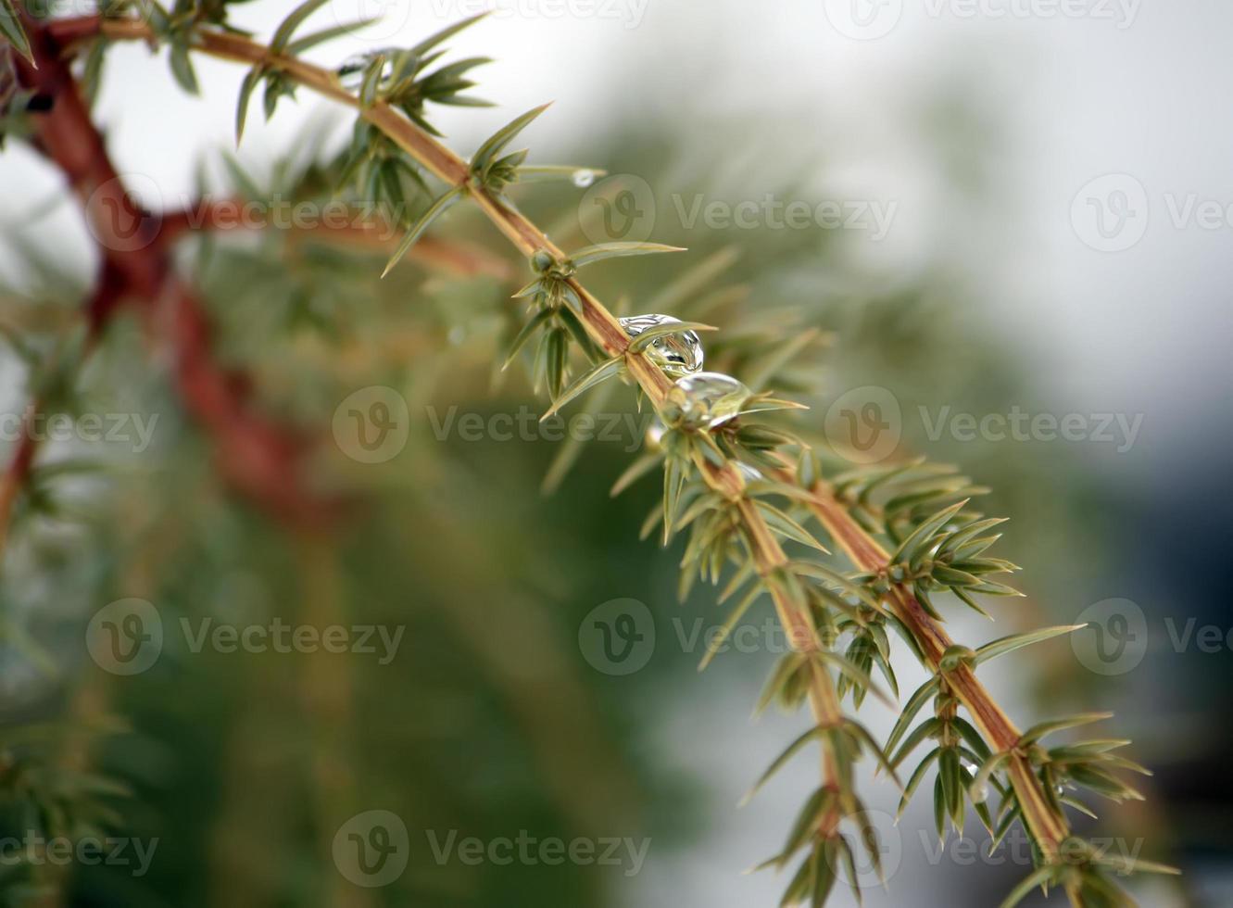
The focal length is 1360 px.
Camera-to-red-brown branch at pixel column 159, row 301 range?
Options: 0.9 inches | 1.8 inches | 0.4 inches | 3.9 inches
3.9 inches
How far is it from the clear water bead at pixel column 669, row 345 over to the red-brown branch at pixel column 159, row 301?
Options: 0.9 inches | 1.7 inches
1.7 inches
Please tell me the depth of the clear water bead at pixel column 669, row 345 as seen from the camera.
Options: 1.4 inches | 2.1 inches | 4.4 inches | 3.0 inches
3.0 inches
